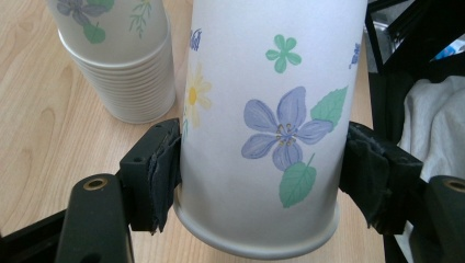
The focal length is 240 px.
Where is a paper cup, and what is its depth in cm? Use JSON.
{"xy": [273, 54], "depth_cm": 6.3}
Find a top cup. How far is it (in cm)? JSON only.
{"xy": [113, 30], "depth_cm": 13.1}
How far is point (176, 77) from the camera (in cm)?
26.6
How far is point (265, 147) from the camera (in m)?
0.069
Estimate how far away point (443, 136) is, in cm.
26.7
